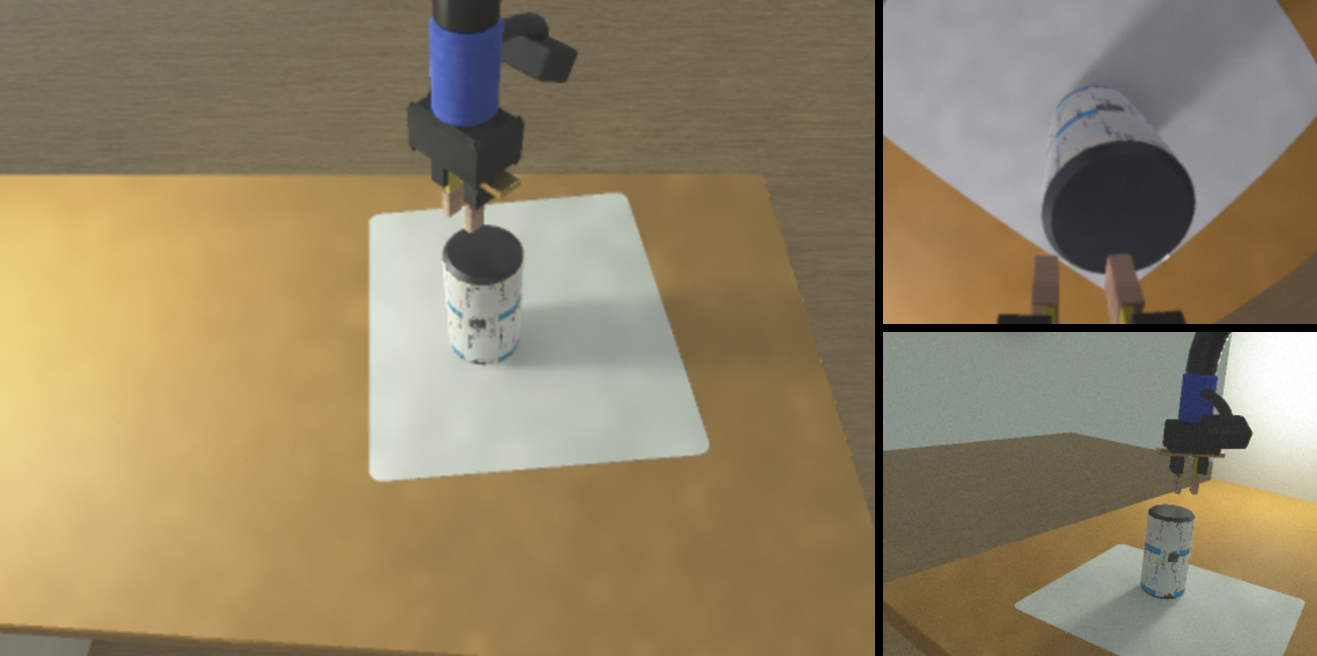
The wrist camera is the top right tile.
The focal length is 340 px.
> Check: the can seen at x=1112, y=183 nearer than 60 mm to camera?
nope
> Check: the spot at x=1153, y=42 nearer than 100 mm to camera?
nope
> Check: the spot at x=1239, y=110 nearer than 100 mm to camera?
nope
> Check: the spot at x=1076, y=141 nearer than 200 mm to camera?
yep
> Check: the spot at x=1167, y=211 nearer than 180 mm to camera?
yep
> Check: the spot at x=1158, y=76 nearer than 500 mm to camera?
yep
